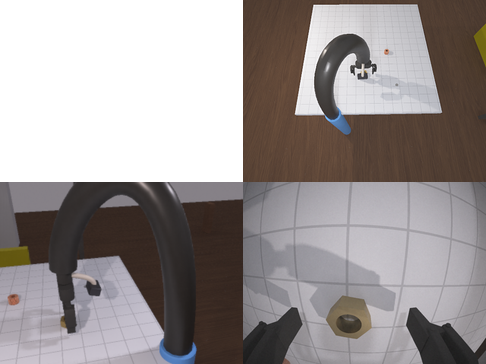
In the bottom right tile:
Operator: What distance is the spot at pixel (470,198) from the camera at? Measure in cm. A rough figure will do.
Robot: 8 cm.
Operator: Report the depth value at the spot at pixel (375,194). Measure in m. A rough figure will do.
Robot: 0.09 m.
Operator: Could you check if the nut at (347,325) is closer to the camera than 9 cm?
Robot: No.
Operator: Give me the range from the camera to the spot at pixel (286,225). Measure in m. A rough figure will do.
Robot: 0.09 m.
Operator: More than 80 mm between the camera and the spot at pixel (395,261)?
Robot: Yes.
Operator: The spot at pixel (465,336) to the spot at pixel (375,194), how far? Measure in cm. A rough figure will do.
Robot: 29 cm.
